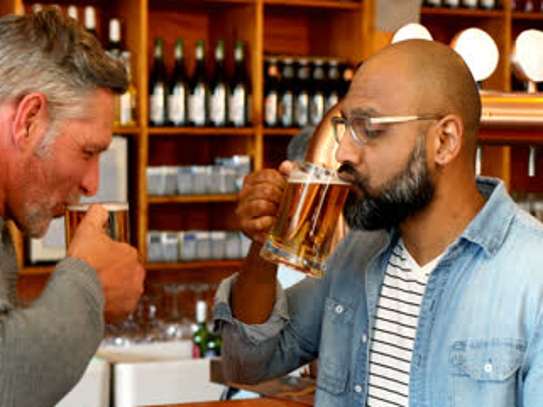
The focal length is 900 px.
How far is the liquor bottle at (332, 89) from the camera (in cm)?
421.3
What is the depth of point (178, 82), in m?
3.934
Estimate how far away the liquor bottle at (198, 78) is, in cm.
398.0
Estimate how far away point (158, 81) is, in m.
3.898
